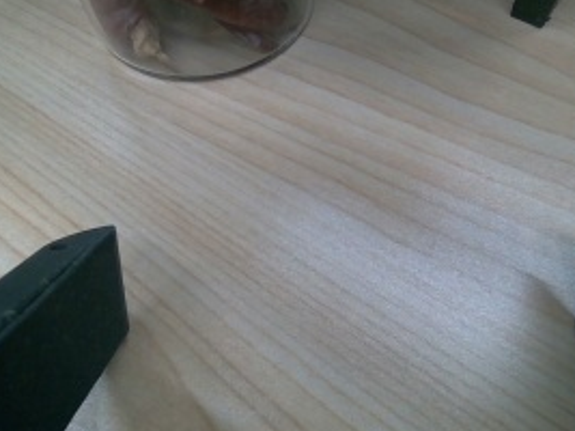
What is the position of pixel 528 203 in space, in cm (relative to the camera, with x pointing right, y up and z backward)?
(5.6, 0.3, -10.6)

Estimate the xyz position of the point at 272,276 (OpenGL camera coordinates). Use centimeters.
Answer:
(-0.3, -1.3, -10.1)

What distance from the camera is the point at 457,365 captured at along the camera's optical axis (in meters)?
0.09

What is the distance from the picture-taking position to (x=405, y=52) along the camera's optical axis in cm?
12.8

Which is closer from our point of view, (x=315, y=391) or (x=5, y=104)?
(x=315, y=391)

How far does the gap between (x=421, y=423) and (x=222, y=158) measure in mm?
72

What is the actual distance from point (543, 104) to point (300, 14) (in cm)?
6.9

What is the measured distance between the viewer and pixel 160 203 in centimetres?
11.0

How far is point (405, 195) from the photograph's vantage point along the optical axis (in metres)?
0.11

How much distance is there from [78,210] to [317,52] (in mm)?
74

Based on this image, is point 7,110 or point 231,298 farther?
point 7,110

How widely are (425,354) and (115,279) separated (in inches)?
2.37

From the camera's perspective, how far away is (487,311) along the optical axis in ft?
0.31

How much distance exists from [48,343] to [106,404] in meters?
0.03

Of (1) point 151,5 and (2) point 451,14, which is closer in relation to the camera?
(1) point 151,5

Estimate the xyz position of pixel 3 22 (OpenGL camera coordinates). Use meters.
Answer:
(-0.083, 0.057, -0.139)

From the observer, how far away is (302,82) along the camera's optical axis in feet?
0.41

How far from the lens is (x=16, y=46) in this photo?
134 millimetres

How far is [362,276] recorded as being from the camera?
10.0 cm

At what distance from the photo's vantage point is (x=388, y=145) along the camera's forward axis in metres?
0.12

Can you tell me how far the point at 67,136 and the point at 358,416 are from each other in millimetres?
95
